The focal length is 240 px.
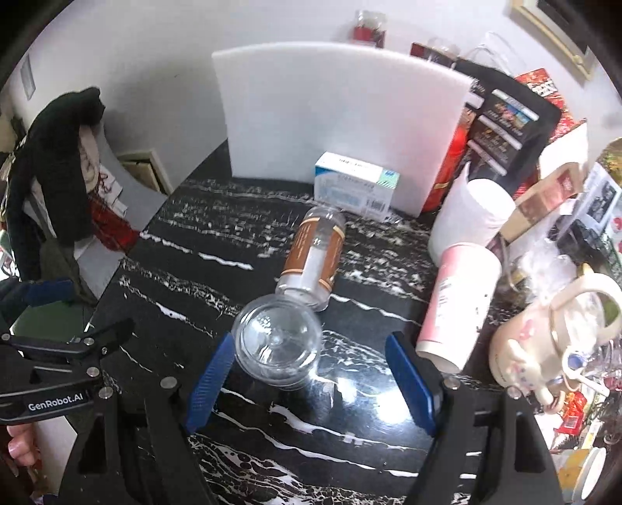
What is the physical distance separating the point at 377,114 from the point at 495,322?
0.340 meters

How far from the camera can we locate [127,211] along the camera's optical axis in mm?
724

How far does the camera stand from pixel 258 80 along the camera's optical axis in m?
0.261

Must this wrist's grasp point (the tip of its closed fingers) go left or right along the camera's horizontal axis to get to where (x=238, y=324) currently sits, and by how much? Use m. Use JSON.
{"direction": "left", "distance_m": 0.047}

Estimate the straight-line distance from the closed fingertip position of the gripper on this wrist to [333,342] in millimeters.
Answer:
152

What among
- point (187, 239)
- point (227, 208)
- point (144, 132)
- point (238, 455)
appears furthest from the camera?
point (144, 132)

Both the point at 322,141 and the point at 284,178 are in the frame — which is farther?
the point at 284,178

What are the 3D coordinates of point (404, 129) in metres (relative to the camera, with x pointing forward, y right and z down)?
(0.258, 0.125, -0.181)

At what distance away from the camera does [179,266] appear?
1.066ft

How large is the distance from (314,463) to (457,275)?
0.861ft

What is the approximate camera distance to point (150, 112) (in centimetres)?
56.9

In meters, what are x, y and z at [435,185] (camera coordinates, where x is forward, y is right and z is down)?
(0.316, 0.193, -0.127)

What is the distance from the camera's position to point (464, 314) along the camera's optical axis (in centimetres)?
20.9

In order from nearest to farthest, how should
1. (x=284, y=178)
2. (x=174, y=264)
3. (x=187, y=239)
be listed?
(x=174, y=264), (x=187, y=239), (x=284, y=178)

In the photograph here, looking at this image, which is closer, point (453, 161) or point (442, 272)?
point (442, 272)

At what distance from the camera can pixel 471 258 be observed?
233 millimetres

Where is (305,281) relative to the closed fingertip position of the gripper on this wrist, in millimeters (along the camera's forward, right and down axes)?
(115, -5, -23)

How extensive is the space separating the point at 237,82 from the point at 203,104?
37.9cm

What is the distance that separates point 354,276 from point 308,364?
197mm

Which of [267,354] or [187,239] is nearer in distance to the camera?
[267,354]

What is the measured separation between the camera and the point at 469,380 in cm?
23.2

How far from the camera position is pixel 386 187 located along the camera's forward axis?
0.309 m

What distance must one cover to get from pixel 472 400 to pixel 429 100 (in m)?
0.298

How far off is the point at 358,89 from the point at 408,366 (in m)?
0.305

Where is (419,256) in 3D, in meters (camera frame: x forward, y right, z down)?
(0.334, 0.165, -0.017)

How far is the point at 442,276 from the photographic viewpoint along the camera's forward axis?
25.7cm

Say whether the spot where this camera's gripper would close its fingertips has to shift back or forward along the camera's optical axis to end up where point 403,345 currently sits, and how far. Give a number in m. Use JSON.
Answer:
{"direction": "back", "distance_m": 0.026}
